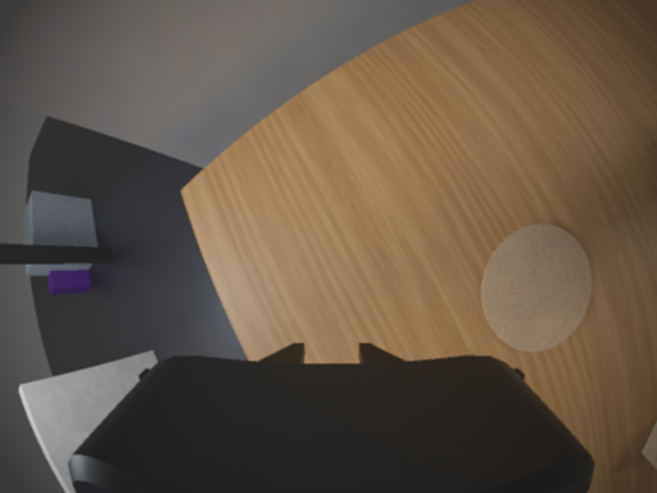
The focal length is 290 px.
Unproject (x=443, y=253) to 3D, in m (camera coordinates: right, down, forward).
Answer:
(0.078, 0.005, 0.184)

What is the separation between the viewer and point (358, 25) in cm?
23.7

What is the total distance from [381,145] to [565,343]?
203 millimetres

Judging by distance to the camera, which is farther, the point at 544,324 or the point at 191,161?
the point at 191,161

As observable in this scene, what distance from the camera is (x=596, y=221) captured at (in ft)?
0.471

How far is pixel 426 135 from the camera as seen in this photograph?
18.8cm

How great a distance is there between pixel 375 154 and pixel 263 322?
0.160 m

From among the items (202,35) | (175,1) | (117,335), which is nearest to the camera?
(175,1)

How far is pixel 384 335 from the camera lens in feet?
0.639

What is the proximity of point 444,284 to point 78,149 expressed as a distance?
2950 millimetres

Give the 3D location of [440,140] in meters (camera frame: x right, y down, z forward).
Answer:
(0.081, -0.076, 0.185)

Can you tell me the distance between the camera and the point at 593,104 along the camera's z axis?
14.0cm

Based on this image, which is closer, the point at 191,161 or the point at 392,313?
the point at 392,313

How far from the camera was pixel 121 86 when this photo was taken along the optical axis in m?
0.172

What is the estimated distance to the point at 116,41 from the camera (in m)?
0.133

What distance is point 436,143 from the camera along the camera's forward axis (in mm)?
186

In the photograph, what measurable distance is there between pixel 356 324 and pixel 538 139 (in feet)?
0.639
